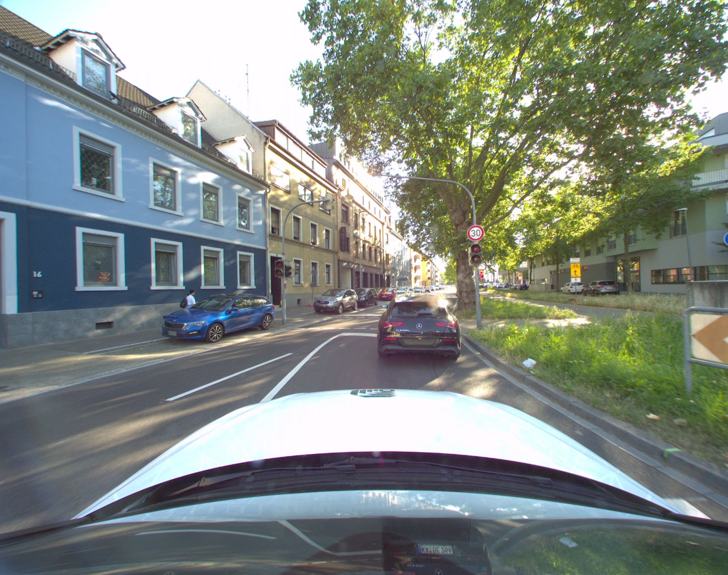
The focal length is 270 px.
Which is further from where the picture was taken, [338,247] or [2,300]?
[338,247]

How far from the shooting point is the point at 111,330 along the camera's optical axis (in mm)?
9834

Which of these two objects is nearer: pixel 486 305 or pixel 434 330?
pixel 434 330

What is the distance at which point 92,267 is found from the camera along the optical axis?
963 cm

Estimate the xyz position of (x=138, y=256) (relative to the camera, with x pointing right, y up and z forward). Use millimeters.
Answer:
(-9101, 1164, 10764)

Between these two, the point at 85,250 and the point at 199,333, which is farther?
the point at 85,250

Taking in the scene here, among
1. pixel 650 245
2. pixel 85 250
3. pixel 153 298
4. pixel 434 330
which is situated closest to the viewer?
pixel 434 330

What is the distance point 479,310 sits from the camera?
1414 cm

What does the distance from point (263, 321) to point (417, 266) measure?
64.6 metres

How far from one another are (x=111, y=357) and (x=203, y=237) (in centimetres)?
793

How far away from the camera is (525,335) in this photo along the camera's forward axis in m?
6.55

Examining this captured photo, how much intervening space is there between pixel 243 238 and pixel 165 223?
4.37 meters

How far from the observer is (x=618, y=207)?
797 inches

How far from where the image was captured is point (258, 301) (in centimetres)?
1118

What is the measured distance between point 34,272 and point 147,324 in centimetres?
357

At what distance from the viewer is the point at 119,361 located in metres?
6.56

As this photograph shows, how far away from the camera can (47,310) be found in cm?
839

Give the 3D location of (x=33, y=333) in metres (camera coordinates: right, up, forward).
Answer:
(-9.85, -1.40, 8.00)

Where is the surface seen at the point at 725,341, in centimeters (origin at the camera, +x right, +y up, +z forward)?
(373, -57, 284)

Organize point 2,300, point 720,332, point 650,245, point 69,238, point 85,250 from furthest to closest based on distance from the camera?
point 650,245 > point 85,250 > point 69,238 > point 2,300 > point 720,332

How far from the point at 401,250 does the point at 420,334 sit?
53033 millimetres

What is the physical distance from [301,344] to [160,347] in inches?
171

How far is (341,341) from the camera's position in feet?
26.1
